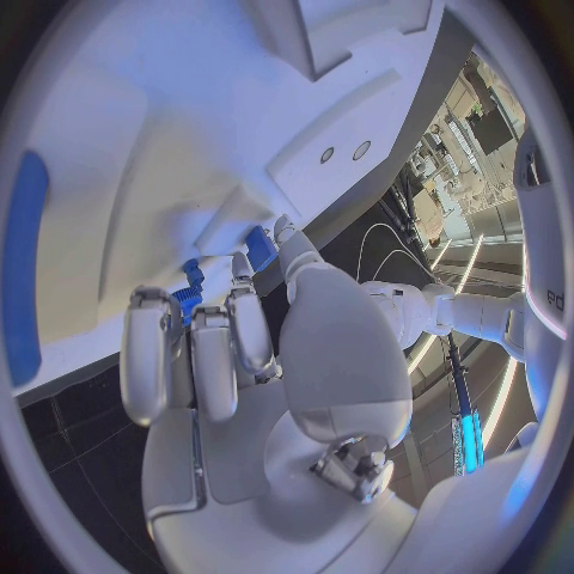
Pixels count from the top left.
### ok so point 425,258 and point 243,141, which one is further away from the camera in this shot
point 425,258

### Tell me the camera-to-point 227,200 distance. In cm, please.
roughly 9.2 centimeters

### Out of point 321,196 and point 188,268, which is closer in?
point 188,268

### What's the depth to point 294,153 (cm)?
roughly 8.6 centimeters

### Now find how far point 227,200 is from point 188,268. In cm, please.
roughly 5.9 centimeters

